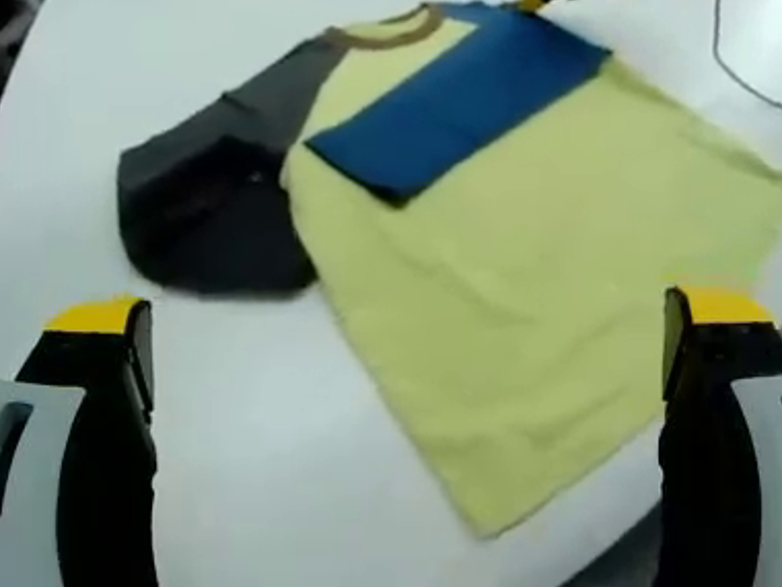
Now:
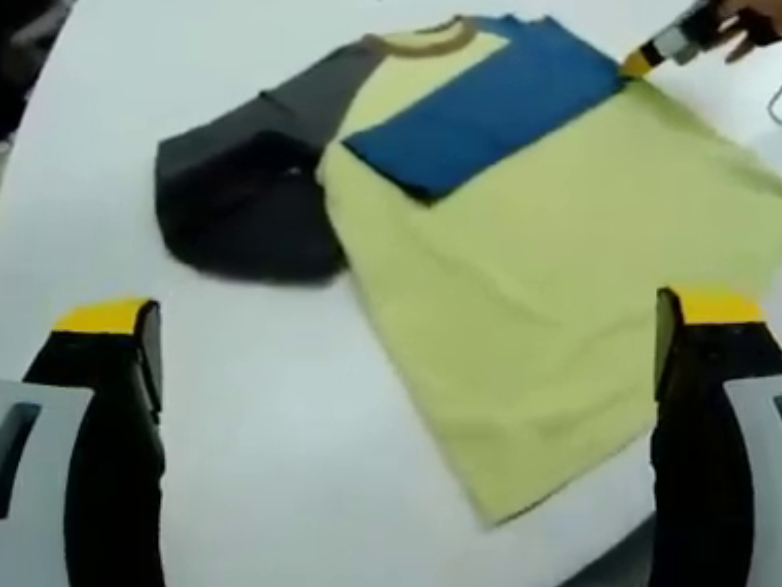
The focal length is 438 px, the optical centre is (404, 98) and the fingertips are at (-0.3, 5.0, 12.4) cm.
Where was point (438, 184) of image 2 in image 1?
[406, 184]
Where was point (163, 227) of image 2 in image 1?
[127, 243]
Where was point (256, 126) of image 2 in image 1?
[217, 131]
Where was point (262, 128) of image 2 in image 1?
[224, 133]
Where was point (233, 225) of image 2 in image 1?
[200, 237]
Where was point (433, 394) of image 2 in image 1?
[413, 405]
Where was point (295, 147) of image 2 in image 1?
[257, 151]
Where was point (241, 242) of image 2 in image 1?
[208, 254]
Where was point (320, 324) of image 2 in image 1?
[291, 336]
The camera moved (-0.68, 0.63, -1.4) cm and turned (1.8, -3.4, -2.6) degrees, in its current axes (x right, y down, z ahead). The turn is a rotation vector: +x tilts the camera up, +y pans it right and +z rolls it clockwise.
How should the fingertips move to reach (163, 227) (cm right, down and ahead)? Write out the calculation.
Match in image 1: (127, 243)
Lens distortion: too large to triangulate
Depth by eye ≈ 25.4 cm
Right of the camera ≈ -16.2 cm
Down from the camera ≈ 8.7 cm
From the fingertips = (right, down, depth) − fingertips = (-16.2, 8.7, 25.4) − (-0.3, 5.0, 12.4) = (-15.9, 3.7, 13.0) cm
Between the fingers? no
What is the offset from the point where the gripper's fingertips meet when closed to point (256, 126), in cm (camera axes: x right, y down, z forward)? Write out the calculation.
Match in image 1: (217, 131)
Lens distortion: too large to triangulate
Depth by eye ≈ 33.7 cm
Right of the camera ≈ -11.9 cm
Down from the camera ≈ 2.3 cm
From the fingertips = (right, down, depth) − fingertips = (-11.9, 2.3, 33.7) − (-0.3, 5.0, 12.4) = (-11.6, -2.7, 21.3) cm
Between the fingers? no
